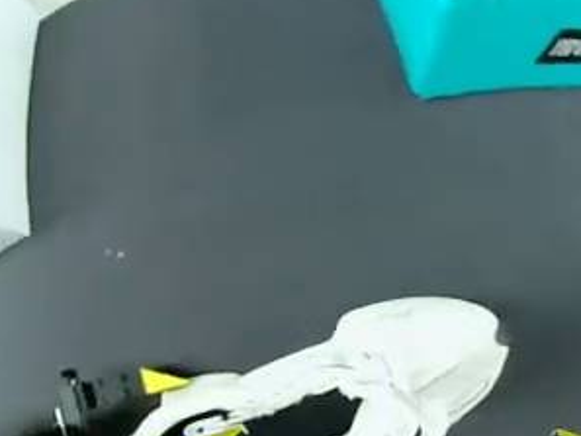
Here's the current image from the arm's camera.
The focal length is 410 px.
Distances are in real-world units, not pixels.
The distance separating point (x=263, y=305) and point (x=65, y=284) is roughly 21 centimetres.
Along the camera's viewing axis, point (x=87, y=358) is 35 centimetres out.
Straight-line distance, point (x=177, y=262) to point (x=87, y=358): 13 centimetres.
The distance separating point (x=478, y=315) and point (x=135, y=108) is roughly 36 centimetres.
